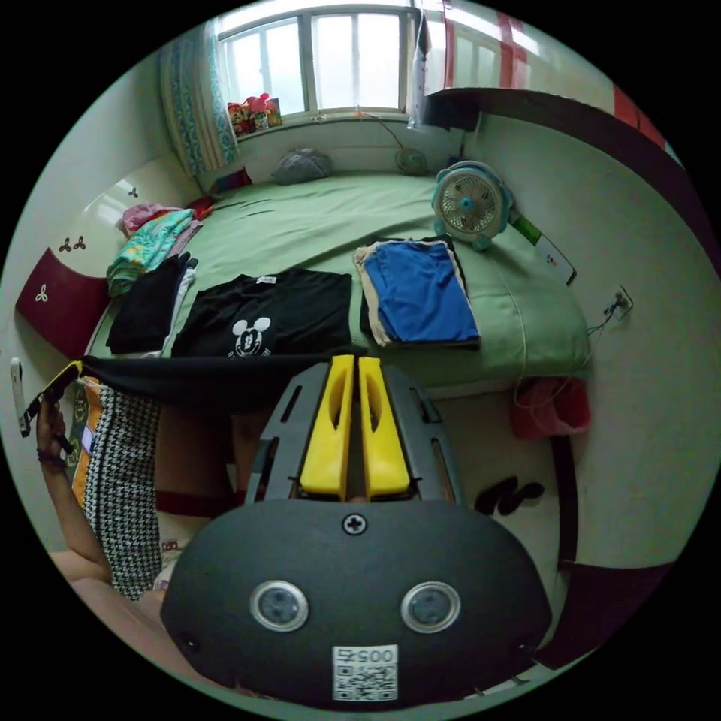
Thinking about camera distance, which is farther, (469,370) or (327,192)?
(327,192)

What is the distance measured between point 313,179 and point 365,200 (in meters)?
0.645

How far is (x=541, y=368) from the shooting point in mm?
479

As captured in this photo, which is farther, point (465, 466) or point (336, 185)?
point (336, 185)

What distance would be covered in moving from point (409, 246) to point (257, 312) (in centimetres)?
46.9

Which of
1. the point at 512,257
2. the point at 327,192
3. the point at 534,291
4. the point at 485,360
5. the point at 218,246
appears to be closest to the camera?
the point at 485,360

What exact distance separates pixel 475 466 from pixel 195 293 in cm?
129.3

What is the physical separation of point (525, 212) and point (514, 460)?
1272mm

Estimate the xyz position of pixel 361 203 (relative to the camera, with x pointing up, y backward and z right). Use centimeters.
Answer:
(77.3, -84.0, -1.1)

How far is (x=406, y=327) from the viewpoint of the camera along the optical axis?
0.421 meters

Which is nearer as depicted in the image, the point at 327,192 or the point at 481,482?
the point at 481,482

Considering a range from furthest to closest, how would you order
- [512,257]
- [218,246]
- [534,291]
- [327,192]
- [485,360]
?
[327,192] > [218,246] > [512,257] > [534,291] > [485,360]

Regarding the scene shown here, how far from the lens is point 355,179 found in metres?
1.065

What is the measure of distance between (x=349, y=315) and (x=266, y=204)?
1032 mm

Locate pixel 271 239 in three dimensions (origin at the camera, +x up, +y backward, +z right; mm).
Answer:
(489, -690, -361)

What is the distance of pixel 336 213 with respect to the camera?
783 mm

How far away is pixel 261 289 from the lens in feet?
1.828

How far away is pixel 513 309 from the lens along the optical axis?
50.9 centimetres

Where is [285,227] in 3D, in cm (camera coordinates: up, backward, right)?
(57.4, -73.3, -33.0)

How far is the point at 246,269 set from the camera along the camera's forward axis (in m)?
0.613

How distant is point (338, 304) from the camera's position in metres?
0.516

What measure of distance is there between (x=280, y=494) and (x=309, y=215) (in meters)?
1.031

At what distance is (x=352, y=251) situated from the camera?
61.6 centimetres
